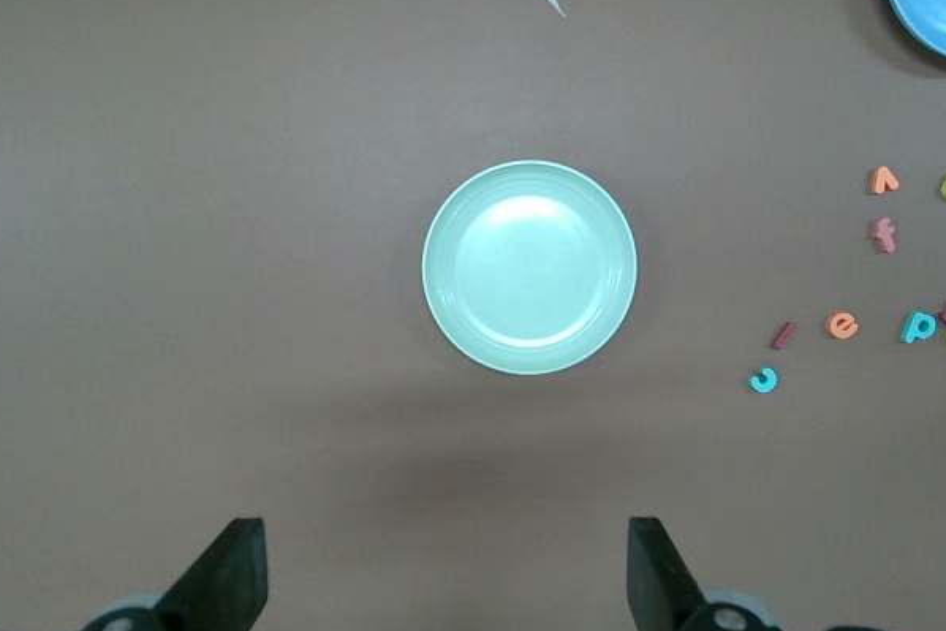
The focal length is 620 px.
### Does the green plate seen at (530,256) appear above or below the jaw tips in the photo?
above

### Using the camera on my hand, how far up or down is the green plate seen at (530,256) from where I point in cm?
up 6.5 cm

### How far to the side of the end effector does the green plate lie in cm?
right 5.1 cm

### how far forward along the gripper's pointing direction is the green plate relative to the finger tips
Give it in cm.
approx. 42.6 cm

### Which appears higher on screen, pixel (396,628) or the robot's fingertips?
the robot's fingertips

